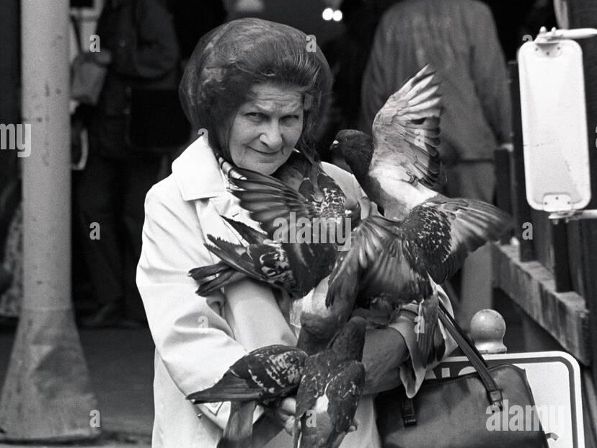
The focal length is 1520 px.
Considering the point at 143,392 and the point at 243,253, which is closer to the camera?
the point at 243,253

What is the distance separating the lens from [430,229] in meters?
3.09

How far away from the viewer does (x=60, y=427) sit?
7.24 metres

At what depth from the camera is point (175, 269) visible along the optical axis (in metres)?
3.23

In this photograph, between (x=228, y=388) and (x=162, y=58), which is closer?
(x=228, y=388)

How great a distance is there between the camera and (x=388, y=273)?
304 cm

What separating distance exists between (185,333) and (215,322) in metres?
0.07

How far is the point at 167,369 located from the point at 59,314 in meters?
4.19

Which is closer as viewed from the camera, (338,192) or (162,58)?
(338,192)

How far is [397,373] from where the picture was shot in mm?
3211

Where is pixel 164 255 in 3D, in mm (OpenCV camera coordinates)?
(-288, 66, 3248)

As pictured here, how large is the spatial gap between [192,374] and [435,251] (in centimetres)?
56

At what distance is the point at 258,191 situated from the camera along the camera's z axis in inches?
122

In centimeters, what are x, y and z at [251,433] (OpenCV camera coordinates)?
(-9, 42, 305)

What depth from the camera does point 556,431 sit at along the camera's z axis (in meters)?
3.53

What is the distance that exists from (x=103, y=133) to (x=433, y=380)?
7.65m

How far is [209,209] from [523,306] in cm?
336

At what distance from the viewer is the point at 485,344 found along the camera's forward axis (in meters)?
3.54

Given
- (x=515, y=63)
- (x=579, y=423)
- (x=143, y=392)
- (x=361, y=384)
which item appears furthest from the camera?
(x=143, y=392)

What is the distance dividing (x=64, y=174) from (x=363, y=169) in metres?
4.13

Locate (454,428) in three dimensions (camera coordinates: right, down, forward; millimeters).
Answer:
(337, 442, 3262)

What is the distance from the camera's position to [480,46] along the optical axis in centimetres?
886

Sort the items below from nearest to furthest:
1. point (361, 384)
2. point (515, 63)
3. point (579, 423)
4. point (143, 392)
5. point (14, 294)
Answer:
1. point (361, 384)
2. point (579, 423)
3. point (515, 63)
4. point (143, 392)
5. point (14, 294)
